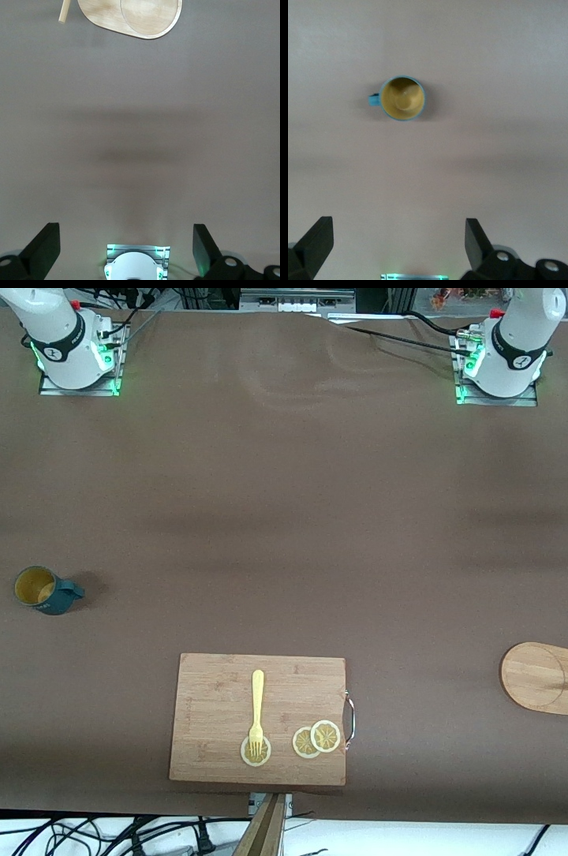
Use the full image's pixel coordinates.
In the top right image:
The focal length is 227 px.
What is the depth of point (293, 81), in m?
0.49
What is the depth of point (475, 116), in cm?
50.8
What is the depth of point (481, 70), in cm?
48.0
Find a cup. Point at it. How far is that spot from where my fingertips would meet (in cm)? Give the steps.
Where the fingertips would meet: pixel (401, 223), depth ≈ 16.4 cm
Cup: pixel (401, 98), depth ≈ 49.5 cm
Ahead = object depth - fingertip depth = 49.5 - 16.4 = 33.1 cm
Right of the fingertips ≈ -2.1 cm
Down from the fingertips ≈ -15.3 cm
Total distance = √(ahead² + right² + down²) = √(33.1² + (-2.1)² + (-15.3)²) = 36.5 cm
